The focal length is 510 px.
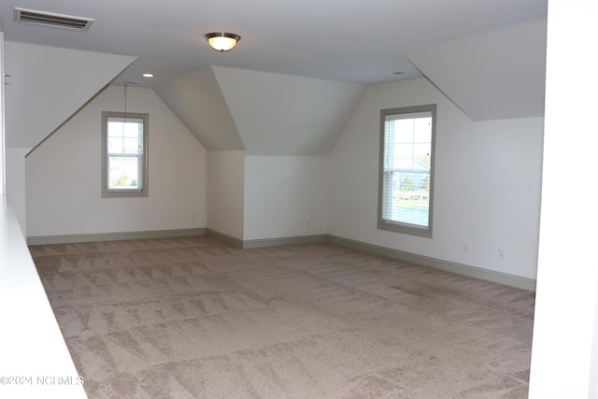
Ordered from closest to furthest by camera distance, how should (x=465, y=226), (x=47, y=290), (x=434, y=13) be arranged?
1. (x=434, y=13)
2. (x=47, y=290)
3. (x=465, y=226)

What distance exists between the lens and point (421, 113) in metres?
6.46

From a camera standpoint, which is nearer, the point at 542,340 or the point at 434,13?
the point at 542,340

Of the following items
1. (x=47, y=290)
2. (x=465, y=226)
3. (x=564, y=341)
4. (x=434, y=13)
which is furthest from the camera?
(x=465, y=226)

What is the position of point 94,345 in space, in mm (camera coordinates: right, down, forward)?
(-1440, 1028, 3604)

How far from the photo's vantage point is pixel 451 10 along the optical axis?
3727 millimetres

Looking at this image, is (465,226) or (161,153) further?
(161,153)

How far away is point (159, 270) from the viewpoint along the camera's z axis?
6.04m

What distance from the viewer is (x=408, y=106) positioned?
6613 millimetres

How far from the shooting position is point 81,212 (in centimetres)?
772

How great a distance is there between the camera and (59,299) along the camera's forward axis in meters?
4.73

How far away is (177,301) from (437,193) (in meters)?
3.41

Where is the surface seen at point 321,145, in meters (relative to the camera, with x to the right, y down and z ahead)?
(0.35, -0.84, 7.91)

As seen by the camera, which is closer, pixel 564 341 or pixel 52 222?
pixel 564 341

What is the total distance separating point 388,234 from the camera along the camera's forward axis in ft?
23.0

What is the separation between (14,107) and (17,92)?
24 cm

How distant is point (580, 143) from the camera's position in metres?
1.91

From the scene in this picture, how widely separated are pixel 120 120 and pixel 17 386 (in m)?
7.61

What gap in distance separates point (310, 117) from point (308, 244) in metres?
2.02

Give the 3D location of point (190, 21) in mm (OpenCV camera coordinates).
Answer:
(-884, -1449, 4148)

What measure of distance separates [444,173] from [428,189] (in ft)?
1.13

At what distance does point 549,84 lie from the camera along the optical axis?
6.52 ft

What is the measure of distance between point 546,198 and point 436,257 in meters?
4.49
